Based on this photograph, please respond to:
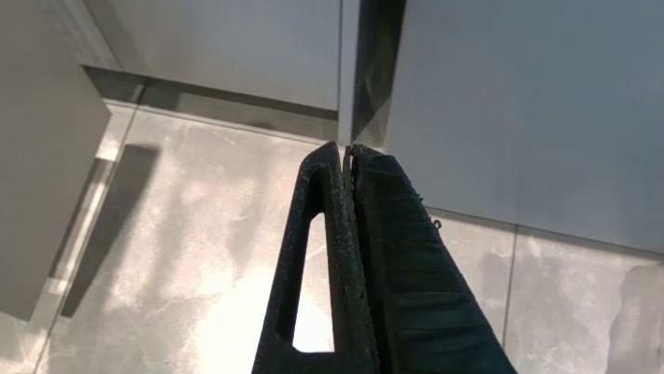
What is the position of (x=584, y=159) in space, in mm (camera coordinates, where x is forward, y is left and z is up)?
(618, -252, 28)

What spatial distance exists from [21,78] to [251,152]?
0.342 m

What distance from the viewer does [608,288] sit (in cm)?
80.1

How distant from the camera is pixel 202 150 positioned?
2.844 feet

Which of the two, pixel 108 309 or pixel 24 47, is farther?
pixel 108 309

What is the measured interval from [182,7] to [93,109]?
19.0 cm

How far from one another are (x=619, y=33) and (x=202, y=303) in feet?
1.898

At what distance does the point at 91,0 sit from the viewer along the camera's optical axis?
26.85 inches

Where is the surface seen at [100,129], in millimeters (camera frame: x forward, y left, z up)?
(770, 305, 75)

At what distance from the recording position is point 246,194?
2.761 feet

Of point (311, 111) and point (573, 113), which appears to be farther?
point (311, 111)

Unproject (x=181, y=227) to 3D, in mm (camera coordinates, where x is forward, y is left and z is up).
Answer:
(825, 211, -56)

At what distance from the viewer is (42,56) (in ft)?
2.028

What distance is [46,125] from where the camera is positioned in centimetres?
64.8

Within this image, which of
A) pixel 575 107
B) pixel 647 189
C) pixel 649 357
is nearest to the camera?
pixel 575 107

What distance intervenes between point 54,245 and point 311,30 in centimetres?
40.4

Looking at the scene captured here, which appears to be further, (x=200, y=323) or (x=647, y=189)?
(x=200, y=323)

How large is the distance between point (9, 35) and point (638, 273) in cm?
80.2

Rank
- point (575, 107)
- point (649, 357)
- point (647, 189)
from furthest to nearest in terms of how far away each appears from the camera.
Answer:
1. point (649, 357)
2. point (647, 189)
3. point (575, 107)

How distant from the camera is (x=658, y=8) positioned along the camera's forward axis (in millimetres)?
421

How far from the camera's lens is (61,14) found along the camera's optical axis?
719 mm

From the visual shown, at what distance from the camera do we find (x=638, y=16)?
1.416ft

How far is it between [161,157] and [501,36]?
548 mm
